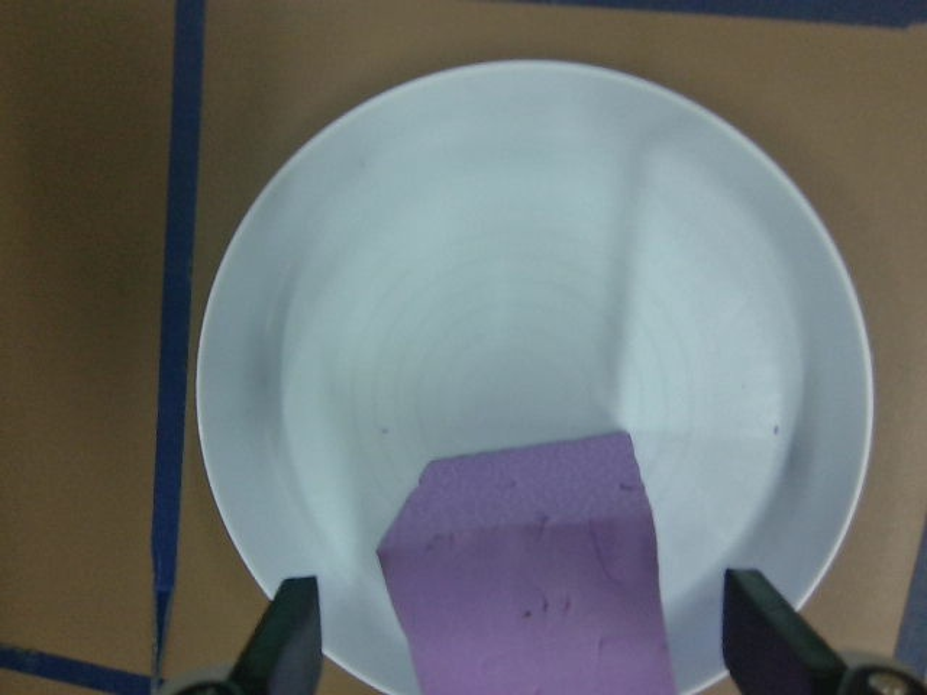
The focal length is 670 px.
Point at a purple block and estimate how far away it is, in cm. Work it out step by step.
Location: (538, 563)
Opposite edges: (390, 594), (656, 561)
Size in the image = √((656 − 390)² + (594 − 561)²) = 268 px
Actual size ≈ 6.4 cm
Depth = focal length × actual size / size in the image = 670 × 6.4 / 268 = 16.0 cm
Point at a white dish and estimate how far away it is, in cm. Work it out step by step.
Location: (433, 246)
Opposite edges: (197, 380), (870, 373)
Size in the image = √((870 − 197)² + (380 − 373)²) = 673 px
Actual size ≈ 19.8 cm
Depth = focal length × actual size / size in the image = 670 × 19.8 / 673 = 19.7 cm
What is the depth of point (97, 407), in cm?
23.5
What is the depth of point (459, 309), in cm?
20.6
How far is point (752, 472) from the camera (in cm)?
20.0
